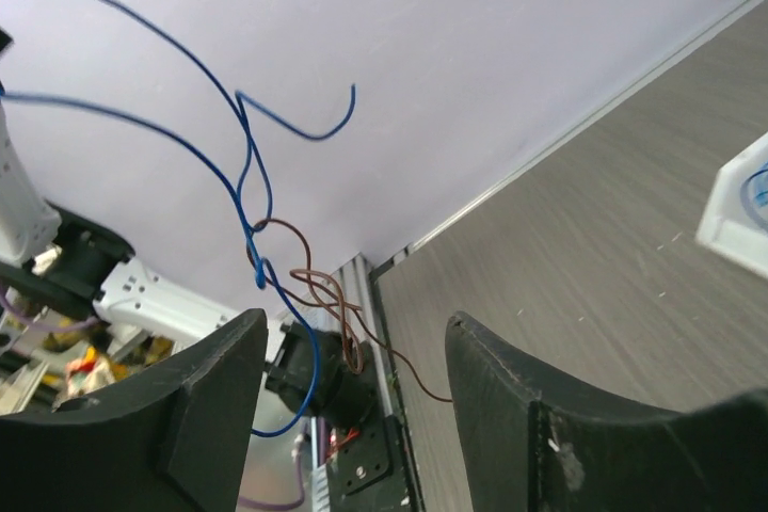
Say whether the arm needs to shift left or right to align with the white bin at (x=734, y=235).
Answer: Right for the white bin at (x=734, y=235).
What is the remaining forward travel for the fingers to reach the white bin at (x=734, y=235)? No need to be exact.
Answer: The white bin at (x=734, y=235): 16 centimetres.
